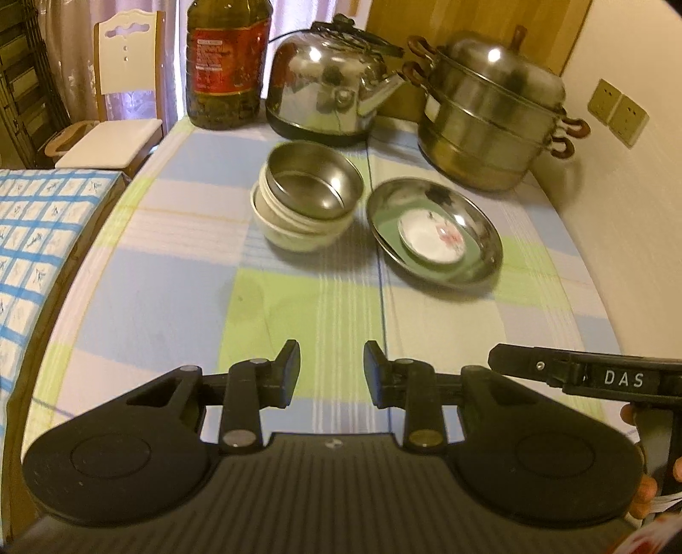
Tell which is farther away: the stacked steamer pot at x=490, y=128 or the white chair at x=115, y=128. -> white chair
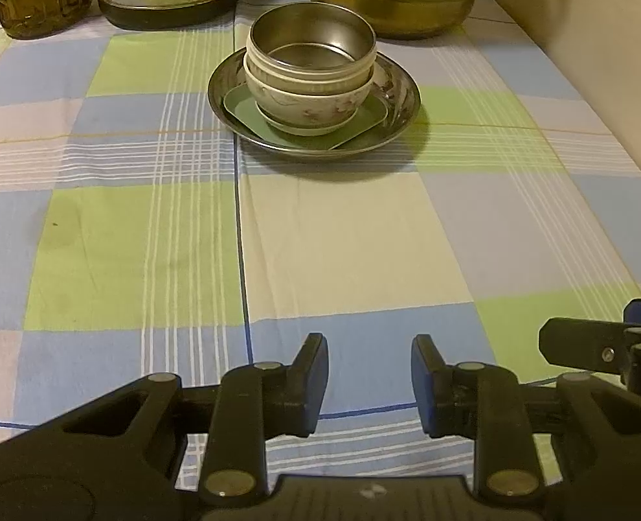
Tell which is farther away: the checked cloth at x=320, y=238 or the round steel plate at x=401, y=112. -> round steel plate
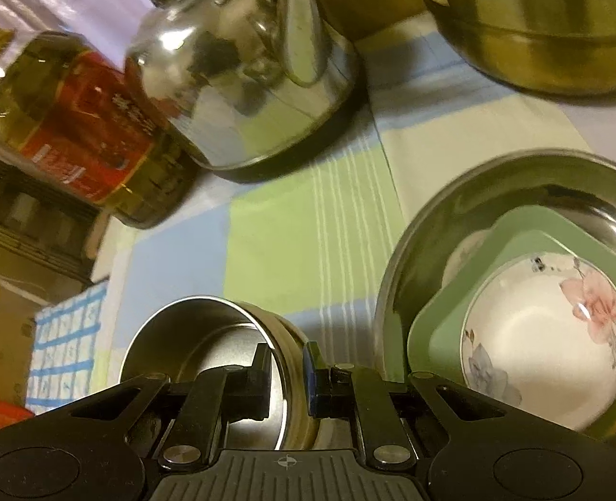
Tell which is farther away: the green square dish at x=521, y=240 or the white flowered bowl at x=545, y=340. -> green square dish
